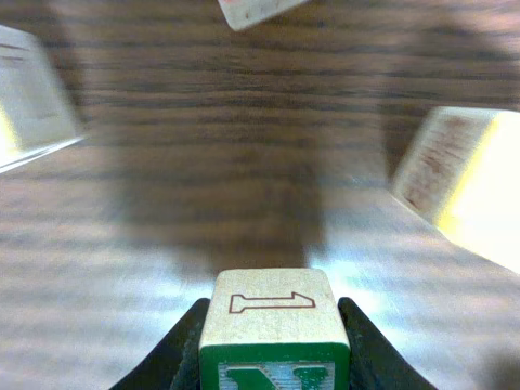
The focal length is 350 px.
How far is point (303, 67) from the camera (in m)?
0.095
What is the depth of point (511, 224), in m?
0.075
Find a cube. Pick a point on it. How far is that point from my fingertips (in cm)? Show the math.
Where the fingertips would meet: pixel (264, 319), depth ≈ 9.5 cm
Cube: pixel (273, 337), depth ≈ 6.9 cm
Ahead = object depth − fingertip depth = 6.9 − 9.5 = -2.6 cm
Right of the fingertips ≈ 0.2 cm
Down from the fingertips ≈ -0.6 cm
Straight-line distance = √(ahead² + right² + down²) = √((-2.6)² + 0.2² + (-0.6)²) = 2.7 cm
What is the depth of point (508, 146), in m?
0.071
